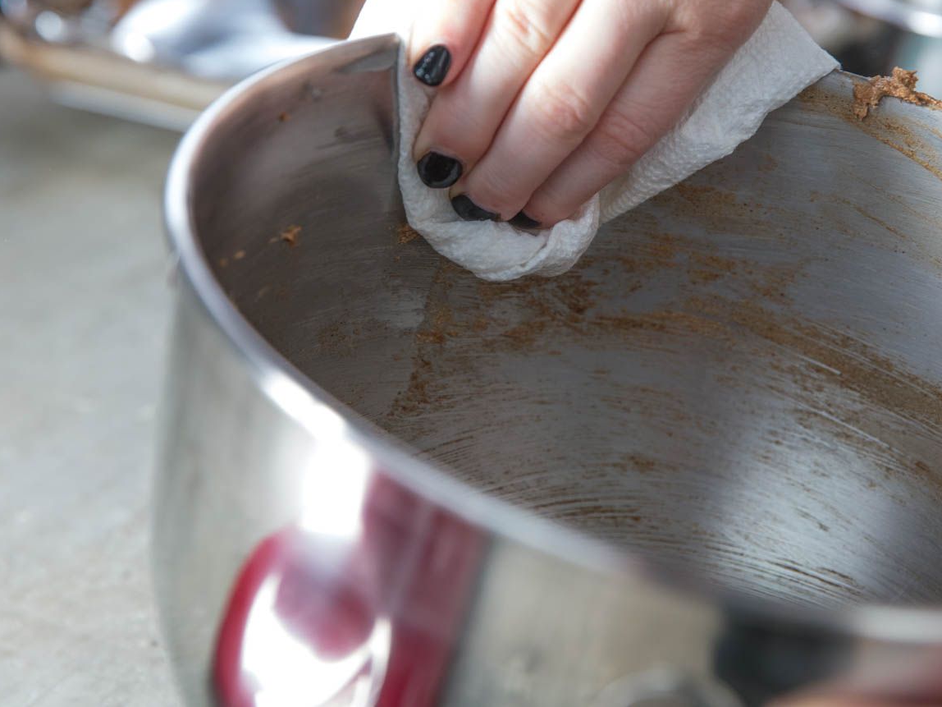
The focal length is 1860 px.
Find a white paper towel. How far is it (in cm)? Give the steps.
Location: (653, 175)
Opposite edges: (409, 219), (838, 64)
Span in the image = √((838 − 409)² + (219 − 64)²) = 456 px
Real span ≈ 14.0 cm
Distance from the camera = focal length × real span / span in the image = 1860 × 14.0 / 456 = 57.1 cm
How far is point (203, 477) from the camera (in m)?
0.431
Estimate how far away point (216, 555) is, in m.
0.430
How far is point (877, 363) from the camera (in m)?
0.598
